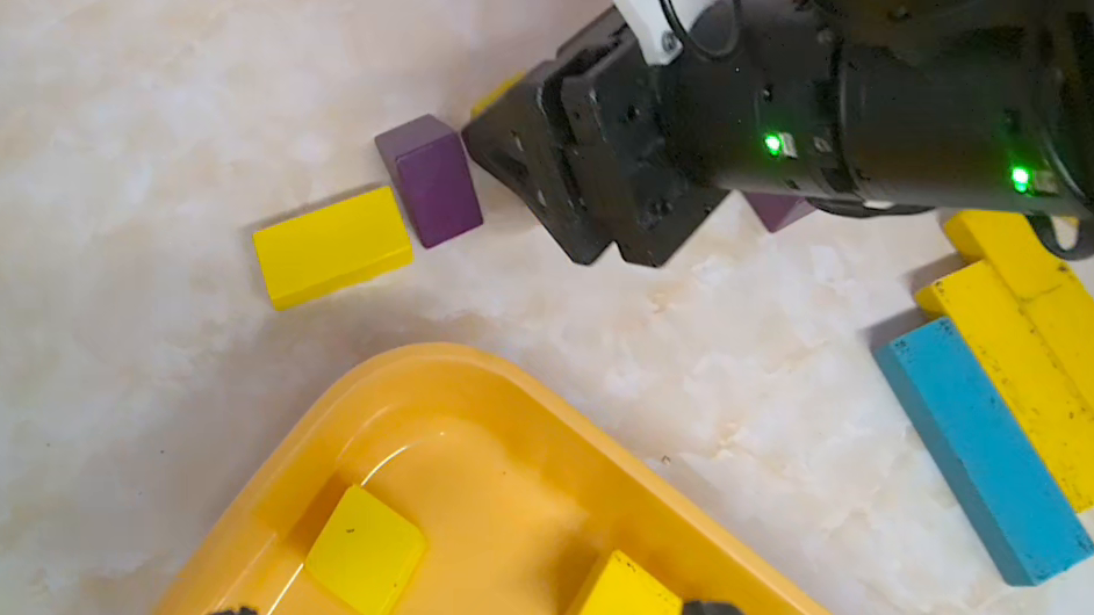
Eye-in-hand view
(1) Taking image rows numbered from the bottom, is the row of the purple block seen at [424, 153] minus the row of the yellow building block seen at [362, 559] negative or positive? Format: JSON
Solution: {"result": "positive"}
(2) Which side of the yellow building block seen at [362, 559] would you tap to send it away from the middle of the picture, right or left? Format: JSON
Solution: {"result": "right"}
